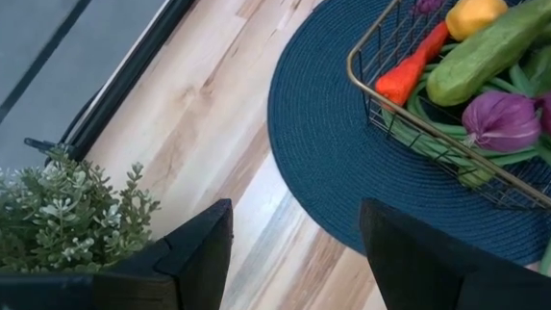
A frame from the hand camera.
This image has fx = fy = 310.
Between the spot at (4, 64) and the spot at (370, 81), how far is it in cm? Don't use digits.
Two hundred eleven centimetres

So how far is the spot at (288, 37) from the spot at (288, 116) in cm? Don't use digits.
Twelve centimetres

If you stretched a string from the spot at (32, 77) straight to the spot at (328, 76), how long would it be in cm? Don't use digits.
One hundred eighty-five centimetres

